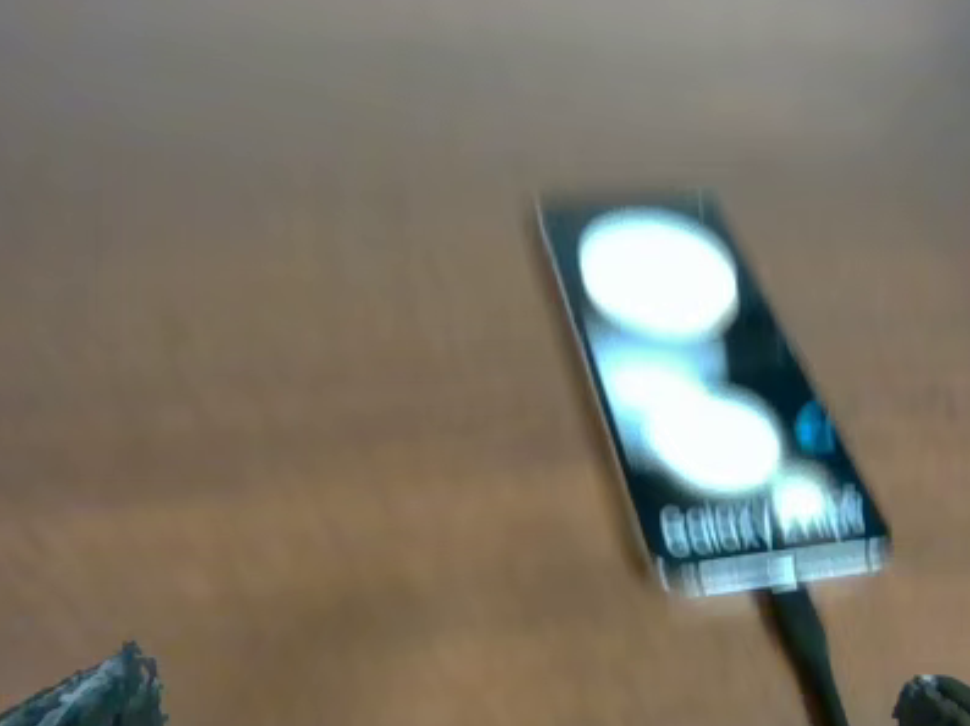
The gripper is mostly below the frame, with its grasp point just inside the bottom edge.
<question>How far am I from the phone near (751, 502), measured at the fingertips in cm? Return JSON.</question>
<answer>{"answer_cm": 14.0}</answer>
